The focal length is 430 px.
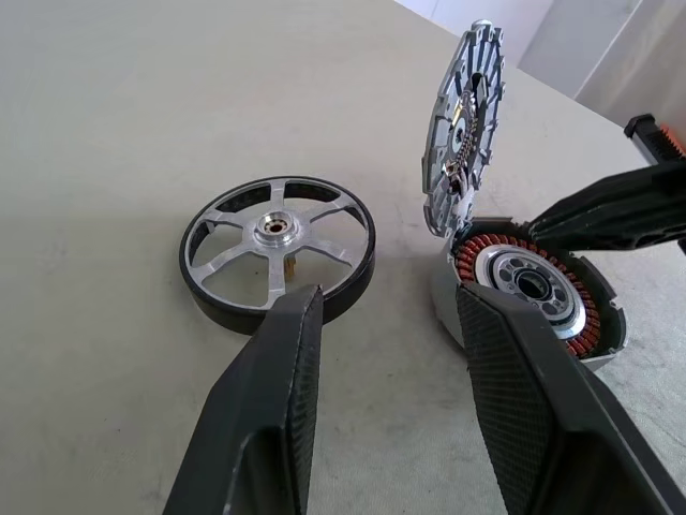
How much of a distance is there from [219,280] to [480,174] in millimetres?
113

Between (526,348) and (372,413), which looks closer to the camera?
(526,348)

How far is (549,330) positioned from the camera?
0.233 ft

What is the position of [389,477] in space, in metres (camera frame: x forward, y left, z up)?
(0.119, -0.014, -0.061)

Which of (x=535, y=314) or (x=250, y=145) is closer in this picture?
(x=535, y=314)

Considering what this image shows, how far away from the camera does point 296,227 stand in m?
0.145

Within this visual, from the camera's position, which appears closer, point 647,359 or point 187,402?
point 187,402

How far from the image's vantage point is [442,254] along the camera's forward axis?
16.6 centimetres

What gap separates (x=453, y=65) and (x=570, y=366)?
87 mm

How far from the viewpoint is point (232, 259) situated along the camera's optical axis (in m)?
0.141

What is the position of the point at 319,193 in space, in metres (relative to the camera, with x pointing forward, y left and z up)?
(0.167, 0.009, 0.027)

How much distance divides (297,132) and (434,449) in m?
0.182

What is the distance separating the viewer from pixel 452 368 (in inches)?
6.01

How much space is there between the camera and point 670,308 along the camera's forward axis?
23.0 cm

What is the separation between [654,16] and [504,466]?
4.878 ft

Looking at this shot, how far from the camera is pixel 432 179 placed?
125 mm

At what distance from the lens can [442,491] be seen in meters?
0.119

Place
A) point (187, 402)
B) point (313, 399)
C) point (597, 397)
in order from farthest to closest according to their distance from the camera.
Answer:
point (187, 402), point (313, 399), point (597, 397)

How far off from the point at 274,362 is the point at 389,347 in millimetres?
90

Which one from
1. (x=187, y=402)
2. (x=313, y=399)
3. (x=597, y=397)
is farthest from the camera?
(x=187, y=402)

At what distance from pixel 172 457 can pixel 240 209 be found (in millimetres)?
92

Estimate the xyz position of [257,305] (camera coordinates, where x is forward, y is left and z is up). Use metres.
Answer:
(0.152, 0.030, -0.016)

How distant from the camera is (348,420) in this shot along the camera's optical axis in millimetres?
128
